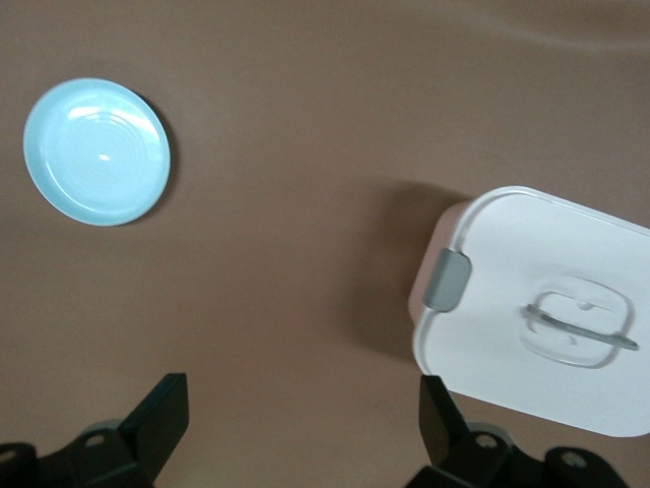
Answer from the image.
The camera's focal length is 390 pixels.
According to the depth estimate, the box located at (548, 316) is 43 cm from the camera.
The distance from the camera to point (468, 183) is 55 cm.
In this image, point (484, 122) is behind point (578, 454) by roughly 44 cm.
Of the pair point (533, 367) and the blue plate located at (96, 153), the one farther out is the blue plate located at (96, 153).
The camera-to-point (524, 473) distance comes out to 10 cm.
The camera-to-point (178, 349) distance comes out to 58 cm.
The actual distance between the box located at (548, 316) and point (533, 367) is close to 6 cm.
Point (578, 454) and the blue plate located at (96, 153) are 59 cm apart.
